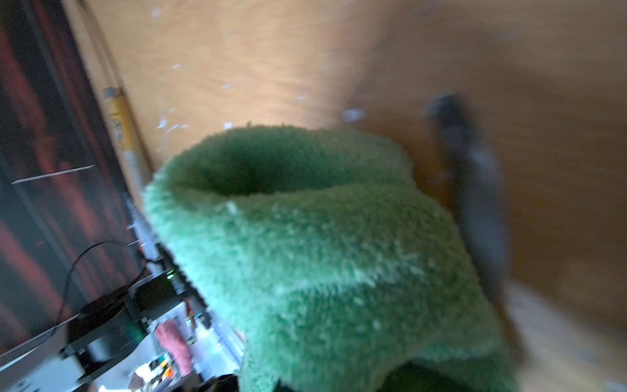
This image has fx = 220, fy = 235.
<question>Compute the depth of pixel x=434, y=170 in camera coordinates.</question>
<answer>0.079m</answer>
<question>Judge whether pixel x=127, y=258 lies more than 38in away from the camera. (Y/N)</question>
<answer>N</answer>
